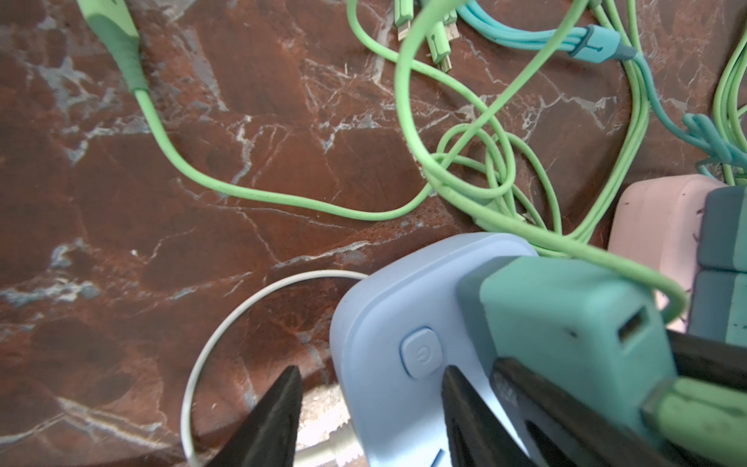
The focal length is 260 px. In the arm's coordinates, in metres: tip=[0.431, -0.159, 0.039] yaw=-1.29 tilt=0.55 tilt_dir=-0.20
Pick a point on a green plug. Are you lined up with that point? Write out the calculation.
Green plug: at (107, 16)
Going straight down, the gripper lands at: (369, 383)
Offset right in the image ≈ -0.084 m
Offset up in the image ≈ 0.117 m
Image right, in the arm's axes = (cos(yaw), sin(yaw)) = (cos(-1.29), sin(-1.29)) = (0.277, -0.961)
Image up, in the arm's axes = (-sin(yaw), cos(yaw)) = (0.961, 0.277)
Move = offset right · image right + offset up · image up = -0.084 · (0.277, -0.961) + 0.117 · (0.961, 0.277) = (0.089, 0.113) m
Goal = tip + move = (0.431, -0.159) + (0.089, 0.113) = (0.520, -0.046) m
Distance to move = √(0.089² + 0.113²) = 0.144 m
Lined up (within 0.02 m)? 0.144 ≥ 0.02, so no
